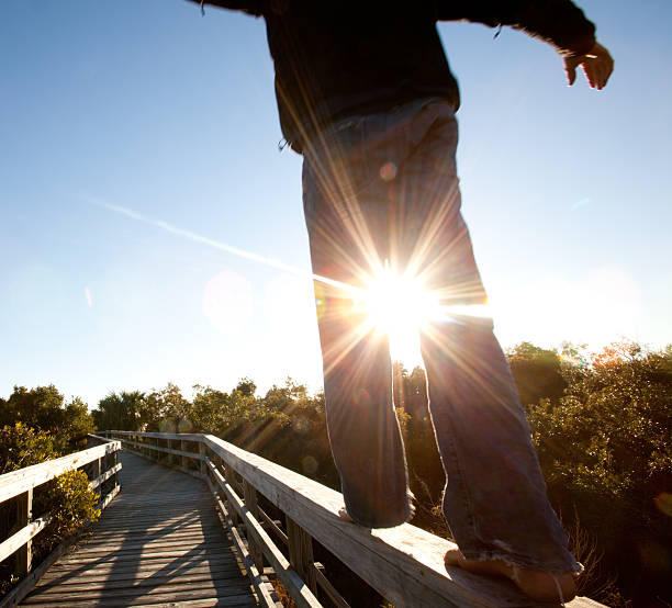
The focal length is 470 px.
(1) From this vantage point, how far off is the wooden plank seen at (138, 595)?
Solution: 100.2 inches
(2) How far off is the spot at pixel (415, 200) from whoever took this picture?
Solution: 39.2 inches
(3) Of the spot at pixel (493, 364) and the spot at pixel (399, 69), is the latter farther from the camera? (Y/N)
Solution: Y
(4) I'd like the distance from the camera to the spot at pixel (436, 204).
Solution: 38.5 inches
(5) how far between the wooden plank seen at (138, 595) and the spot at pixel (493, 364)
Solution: 102.3 inches
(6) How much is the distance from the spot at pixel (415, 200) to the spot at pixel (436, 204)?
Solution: 1.8 inches
